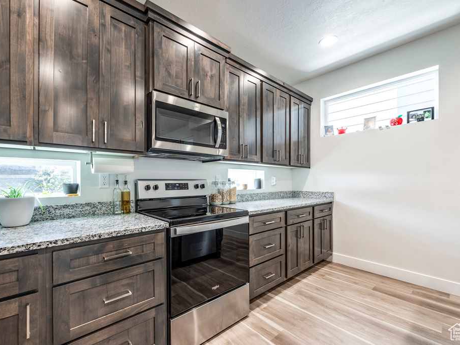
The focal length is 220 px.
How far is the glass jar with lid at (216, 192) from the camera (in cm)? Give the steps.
Edge pixels: (215, 181), (215, 205)
True span ≈ 27.1 cm
Span in pixels = 205 - 181 = 24 px
Depth = focal length × true span / span in pixels = 220 × 27.1 / 24 = 248.4 cm
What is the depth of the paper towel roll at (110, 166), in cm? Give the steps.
Edge pixels: (91, 165), (134, 166)
True span ≈ 32.1 cm
Span in pixels = √((134 - 91)² + (166 - 165)²) = 43 px
Depth = focal length × true span / span in pixels = 220 × 32.1 / 43 = 164.2 cm
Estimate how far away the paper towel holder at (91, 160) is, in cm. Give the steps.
Edge pixels: (90, 151), (91, 167)
True span ≈ 11.8 cm
Span in pixels = √((91 - 90)² + (167 - 151)²) = 16 px
Depth = focal length × true span / span in pixels = 220 × 11.8 / 16 = 162.2 cm
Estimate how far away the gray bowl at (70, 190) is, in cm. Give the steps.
Edge pixels: (62, 189), (78, 189)
True span ≈ 11.3 cm
Span in pixels = 78 - 62 = 16 px
Depth = focal length × true span / span in pixels = 220 × 11.3 / 16 = 155.4 cm
